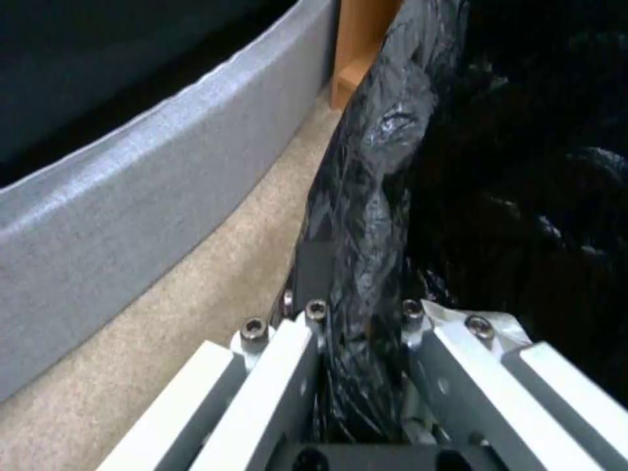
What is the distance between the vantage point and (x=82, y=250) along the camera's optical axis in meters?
0.373

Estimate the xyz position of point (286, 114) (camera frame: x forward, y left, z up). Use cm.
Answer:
(61.6, 5.3, 17.4)

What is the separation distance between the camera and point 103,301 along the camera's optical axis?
1.412 feet

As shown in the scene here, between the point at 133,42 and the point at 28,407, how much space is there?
35.9 centimetres

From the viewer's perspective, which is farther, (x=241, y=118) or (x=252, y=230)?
(x=252, y=230)

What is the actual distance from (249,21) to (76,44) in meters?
0.250

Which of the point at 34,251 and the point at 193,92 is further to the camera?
the point at 193,92

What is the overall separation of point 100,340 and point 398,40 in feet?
1.615

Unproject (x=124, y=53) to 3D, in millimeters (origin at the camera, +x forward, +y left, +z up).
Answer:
(353, 211, 151)

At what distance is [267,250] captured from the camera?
21.38 inches

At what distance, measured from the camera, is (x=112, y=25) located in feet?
1.091

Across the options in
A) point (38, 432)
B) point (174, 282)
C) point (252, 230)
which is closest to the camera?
point (38, 432)

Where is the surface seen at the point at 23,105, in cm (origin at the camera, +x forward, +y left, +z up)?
(30.1, 27.6, 9.2)

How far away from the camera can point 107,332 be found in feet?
1.470

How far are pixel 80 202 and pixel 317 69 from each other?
1.617ft

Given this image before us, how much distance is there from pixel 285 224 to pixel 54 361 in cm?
35.9

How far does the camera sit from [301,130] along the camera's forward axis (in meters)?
0.707

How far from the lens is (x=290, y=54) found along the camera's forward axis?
562 millimetres

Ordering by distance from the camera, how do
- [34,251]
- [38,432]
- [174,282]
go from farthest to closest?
[174,282], [38,432], [34,251]

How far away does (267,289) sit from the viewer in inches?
19.88

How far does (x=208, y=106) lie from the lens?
1.436ft

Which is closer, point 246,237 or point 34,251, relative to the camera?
point 34,251

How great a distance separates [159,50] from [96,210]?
0.161 meters
